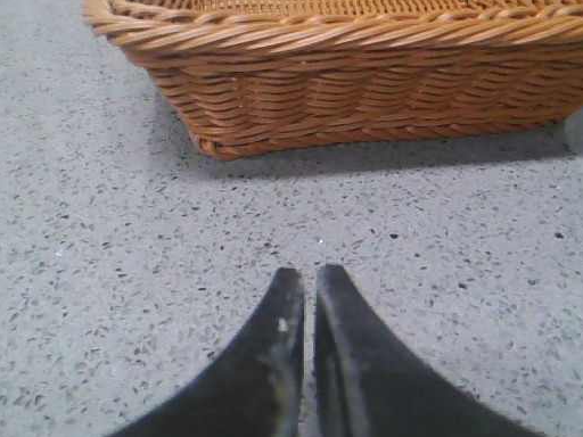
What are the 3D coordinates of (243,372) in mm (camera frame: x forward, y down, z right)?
(75, 20, -6)

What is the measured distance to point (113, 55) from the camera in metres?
0.313

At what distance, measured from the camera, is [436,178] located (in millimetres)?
225

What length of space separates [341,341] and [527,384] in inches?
3.71

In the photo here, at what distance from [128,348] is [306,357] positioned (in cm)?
7.1

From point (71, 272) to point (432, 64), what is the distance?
0.140m

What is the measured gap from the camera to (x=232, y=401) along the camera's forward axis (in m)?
0.067

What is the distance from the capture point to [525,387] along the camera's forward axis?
0.153m

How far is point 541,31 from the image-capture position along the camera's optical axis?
18.3 centimetres

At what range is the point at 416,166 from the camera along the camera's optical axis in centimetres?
23.2

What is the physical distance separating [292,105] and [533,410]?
0.127 m

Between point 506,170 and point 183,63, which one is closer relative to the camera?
point 183,63

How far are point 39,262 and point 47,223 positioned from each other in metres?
0.019

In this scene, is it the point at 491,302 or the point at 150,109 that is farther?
the point at 150,109

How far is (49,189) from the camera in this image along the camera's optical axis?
21.7cm

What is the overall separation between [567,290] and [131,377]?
13.4cm

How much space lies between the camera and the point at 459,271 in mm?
186

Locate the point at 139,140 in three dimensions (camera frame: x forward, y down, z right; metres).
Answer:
(0.244, -0.034, -0.066)

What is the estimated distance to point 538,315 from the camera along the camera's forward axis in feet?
0.563

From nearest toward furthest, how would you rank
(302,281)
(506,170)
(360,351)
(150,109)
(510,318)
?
1. (360,351)
2. (302,281)
3. (510,318)
4. (506,170)
5. (150,109)

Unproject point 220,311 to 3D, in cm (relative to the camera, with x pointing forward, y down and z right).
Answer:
(17.2, 2.8, -2.1)

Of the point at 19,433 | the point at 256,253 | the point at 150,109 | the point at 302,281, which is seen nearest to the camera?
the point at 302,281
